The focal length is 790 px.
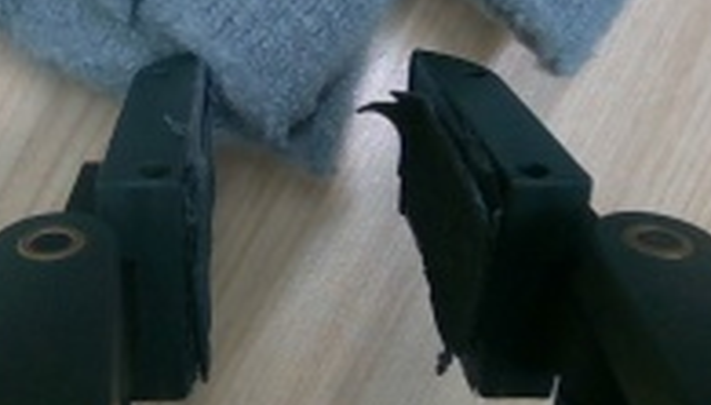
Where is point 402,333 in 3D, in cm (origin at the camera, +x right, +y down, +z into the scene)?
(0.7, 2.0, 12.6)

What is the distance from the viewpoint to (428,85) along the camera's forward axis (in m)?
0.104

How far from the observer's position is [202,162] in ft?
0.282

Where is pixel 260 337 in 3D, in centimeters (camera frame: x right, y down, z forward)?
(-1.4, 2.0, 11.7)

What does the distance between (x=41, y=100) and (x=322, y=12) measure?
4.0 cm

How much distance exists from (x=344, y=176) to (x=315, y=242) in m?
0.011

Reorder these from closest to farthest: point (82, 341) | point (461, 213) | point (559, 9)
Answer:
point (82, 341) → point (461, 213) → point (559, 9)

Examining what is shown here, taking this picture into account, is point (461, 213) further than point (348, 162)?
No

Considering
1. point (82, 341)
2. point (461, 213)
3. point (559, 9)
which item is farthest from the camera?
point (559, 9)

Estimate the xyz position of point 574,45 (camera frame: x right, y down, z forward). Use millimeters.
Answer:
(29, -22, 111)

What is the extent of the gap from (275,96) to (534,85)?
4.6 cm

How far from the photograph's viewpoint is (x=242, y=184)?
11.4 centimetres

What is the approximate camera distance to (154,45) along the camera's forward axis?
0.101m

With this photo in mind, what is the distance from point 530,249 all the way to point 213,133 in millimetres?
49

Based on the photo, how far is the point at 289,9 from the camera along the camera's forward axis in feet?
0.345

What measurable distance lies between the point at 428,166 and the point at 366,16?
2.6 centimetres

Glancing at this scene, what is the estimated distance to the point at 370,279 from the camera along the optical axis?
12.3 centimetres

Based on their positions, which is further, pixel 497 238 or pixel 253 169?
pixel 253 169

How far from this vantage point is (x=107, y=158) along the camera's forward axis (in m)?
0.076

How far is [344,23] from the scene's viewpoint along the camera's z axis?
10.8 cm

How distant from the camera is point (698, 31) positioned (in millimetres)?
139

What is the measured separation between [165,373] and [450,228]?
35 mm

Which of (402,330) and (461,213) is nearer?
(461,213)
